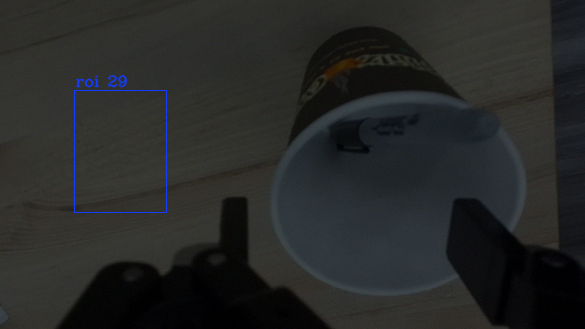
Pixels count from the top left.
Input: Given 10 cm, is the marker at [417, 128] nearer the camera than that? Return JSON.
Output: {"answer": false}
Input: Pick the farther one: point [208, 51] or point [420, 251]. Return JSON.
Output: {"answer": "point [208, 51]"}
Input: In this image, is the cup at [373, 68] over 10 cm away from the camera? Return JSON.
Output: {"answer": true}
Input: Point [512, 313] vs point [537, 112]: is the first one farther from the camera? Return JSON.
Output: {"answer": false}
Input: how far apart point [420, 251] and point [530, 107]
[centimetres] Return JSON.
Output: {"answer_cm": 12.4}
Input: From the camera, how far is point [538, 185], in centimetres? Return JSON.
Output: {"answer_cm": 31.5}
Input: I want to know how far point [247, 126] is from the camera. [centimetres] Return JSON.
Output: {"answer_cm": 29.4}
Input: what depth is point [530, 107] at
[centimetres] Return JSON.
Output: {"answer_cm": 28.9}
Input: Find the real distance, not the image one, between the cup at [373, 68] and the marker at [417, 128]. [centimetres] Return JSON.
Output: {"answer_cm": 2.9}
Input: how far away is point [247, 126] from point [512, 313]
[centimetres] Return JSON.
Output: {"answer_cm": 19.0}
